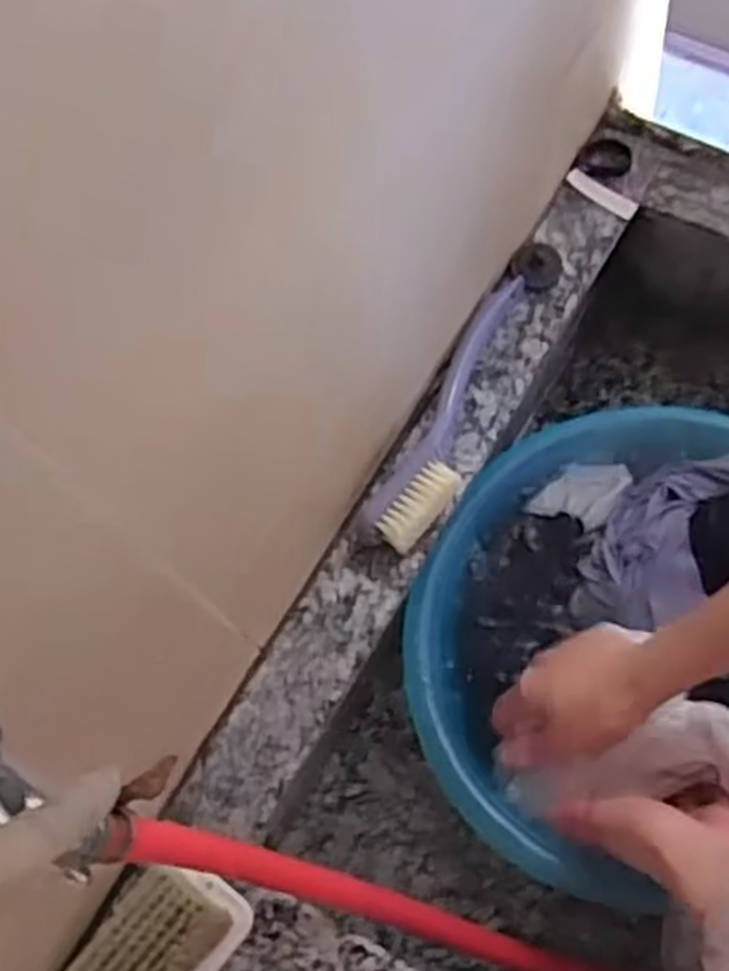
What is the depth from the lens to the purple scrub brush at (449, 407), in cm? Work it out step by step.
Edges: (522, 283), (373, 541)
True span across the line of sight ~ 20.5 cm
Apparent span = sqrt((522 - 373)**2 + (541 - 283)**2) = 298 px
Focal length ~ 1020 px
Distance from the camera = focal length * true span / apparent span = 1020 * 20.5 / 298 = 70.2 cm
